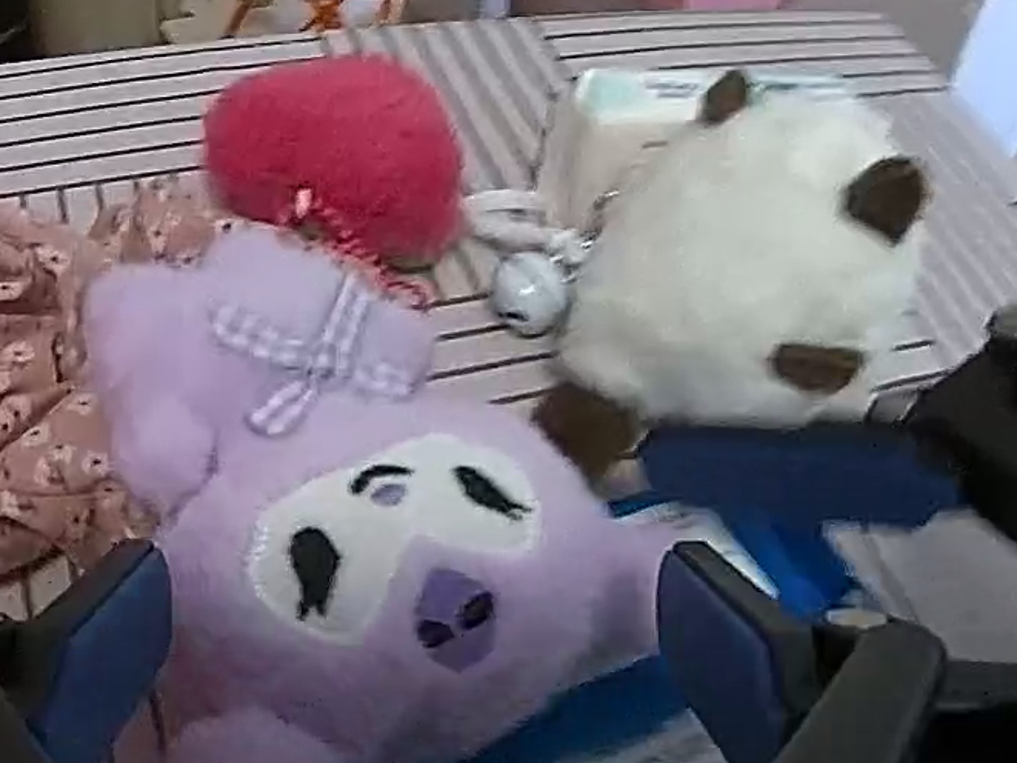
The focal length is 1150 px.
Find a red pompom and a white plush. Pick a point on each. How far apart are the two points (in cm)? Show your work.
Red pompom: at (336, 169), depth ~ 26.3 cm
White plush: at (751, 269), depth ~ 21.7 cm
Difference in the image plane ~ 8.6 cm
Depth difference = 26.3 - 21.7 = 4.6 cm
Distance = sqrt(difference in the image plane**2 + depth difference**2) = sqrt(8.6**2 + 4.6**2) = 9.8 cm
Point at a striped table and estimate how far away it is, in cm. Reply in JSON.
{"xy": [974, 254], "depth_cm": 31.4}
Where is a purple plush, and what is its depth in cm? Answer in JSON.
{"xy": [374, 562], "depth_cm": 16.0}
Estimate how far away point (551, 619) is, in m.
0.166
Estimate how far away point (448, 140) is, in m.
0.273
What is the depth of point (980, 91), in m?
0.591
